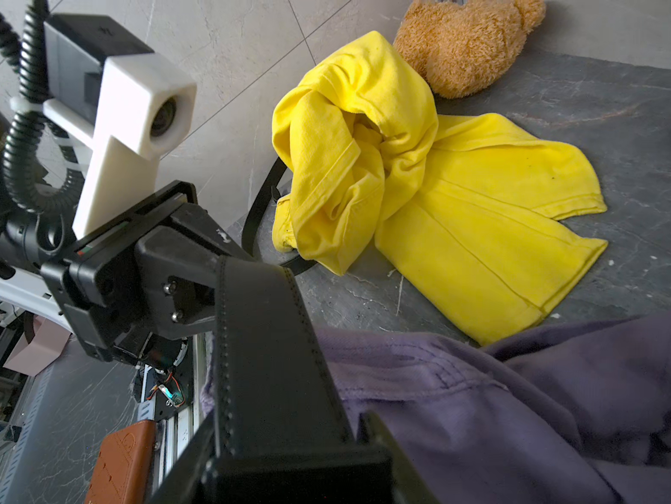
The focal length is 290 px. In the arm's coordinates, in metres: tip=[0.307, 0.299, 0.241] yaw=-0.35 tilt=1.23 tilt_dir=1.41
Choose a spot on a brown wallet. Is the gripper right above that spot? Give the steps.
Brown wallet: pixel (116, 491)
Going straight down, the gripper lands at: (298, 421)
Error right in the picture ≈ -0.371 m
Error up in the picture ≈ 0.007 m (as if seen from straight overhead; perspective puts the point's pixel below the landing spot)
Picture right, in the arm's axes = (cos(yaw), sin(yaw)) = (cos(-0.35), sin(-0.35)) = (0.939, -0.343)
Picture up, in the arm's axes = (-sin(yaw), cos(yaw)) = (0.343, 0.939)
Move = error right × picture right + error up × picture up = -0.371 × (0.939, -0.343) + 0.007 × (0.343, 0.939) = (-0.346, 0.134) m
New position = tip + move = (0.307, 0.299) + (-0.346, 0.134) = (-0.039, 0.433) m
Length of the move = √((-0.346)² + 0.134²) = 0.371 m
Lined up (within 0.02 m)? 0.371 ≥ 0.02, so no
